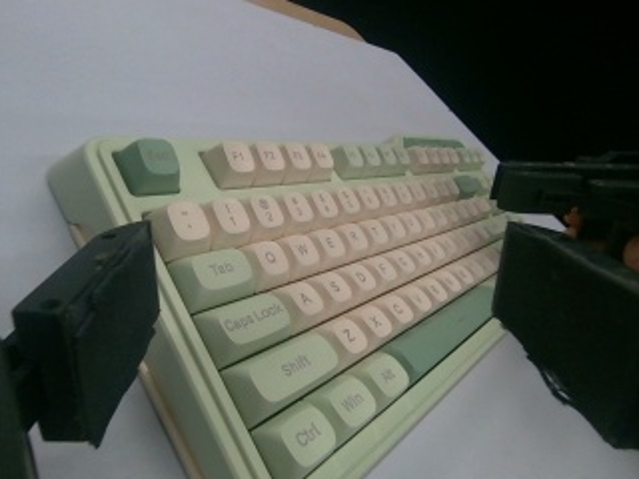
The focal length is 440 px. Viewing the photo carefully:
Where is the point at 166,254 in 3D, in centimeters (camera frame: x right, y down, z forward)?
(-4.9, 0.5, 13.6)

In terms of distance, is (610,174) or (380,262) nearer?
(380,262)

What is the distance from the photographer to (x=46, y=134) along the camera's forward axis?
173 mm

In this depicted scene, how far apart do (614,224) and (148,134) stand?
27.3 cm

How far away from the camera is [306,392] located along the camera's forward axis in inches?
5.49

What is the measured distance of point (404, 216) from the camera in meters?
0.247

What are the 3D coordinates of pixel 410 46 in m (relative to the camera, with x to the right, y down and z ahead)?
(0.207, -0.444, 1.018)

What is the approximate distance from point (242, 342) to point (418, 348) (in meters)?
0.086

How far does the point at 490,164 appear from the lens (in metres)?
0.547

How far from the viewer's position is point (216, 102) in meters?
0.270

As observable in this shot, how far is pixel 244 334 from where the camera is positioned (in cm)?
13.1

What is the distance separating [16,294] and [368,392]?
0.118 m

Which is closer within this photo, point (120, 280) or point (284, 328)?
point (120, 280)

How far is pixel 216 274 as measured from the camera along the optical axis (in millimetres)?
138

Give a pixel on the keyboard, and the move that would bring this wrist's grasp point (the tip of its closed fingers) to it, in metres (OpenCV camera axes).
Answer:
(308, 278), offset (-0.005, 0.013, 0.059)

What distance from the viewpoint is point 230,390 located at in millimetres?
124

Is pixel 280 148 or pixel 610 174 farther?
pixel 610 174

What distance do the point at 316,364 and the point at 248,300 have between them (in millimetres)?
30
